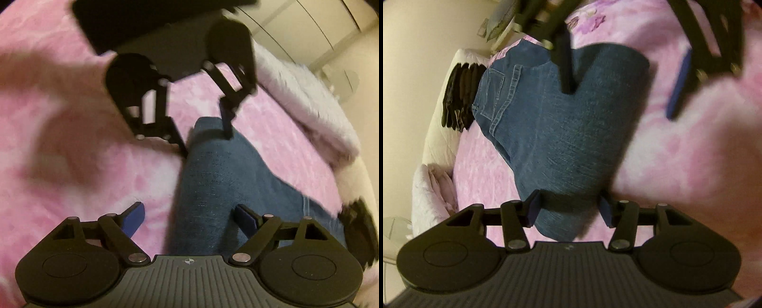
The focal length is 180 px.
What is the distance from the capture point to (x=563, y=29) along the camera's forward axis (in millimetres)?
115

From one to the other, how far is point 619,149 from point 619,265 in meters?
0.110

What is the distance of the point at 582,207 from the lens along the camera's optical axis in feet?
0.505

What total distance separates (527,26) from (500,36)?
44.14 inches

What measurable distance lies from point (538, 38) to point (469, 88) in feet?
2.713

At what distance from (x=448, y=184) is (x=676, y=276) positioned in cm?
123.5

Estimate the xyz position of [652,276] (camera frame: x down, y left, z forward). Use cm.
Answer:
(3.7, -2.5, 4.2)

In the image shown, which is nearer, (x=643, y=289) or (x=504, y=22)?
(x=643, y=289)

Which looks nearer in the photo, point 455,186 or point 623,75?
point 623,75

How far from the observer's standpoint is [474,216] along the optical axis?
8.2 centimetres

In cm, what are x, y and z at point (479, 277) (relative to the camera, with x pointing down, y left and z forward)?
(3.7, 2.9, 4.0)

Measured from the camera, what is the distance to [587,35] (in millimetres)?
198

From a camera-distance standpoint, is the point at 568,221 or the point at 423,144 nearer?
the point at 568,221

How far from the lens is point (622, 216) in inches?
3.46

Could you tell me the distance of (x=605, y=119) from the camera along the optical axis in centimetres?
14.0

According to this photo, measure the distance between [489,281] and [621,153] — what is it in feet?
0.451

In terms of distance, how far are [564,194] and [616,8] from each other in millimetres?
237

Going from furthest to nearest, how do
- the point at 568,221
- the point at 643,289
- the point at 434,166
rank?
1. the point at 434,166
2. the point at 568,221
3. the point at 643,289

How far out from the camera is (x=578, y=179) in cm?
15.0

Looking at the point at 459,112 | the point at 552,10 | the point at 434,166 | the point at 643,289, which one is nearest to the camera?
the point at 643,289

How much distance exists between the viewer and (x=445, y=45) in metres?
0.858

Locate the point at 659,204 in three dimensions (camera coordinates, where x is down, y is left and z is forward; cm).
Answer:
(2.8, -5.1, 9.4)

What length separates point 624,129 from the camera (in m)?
0.143
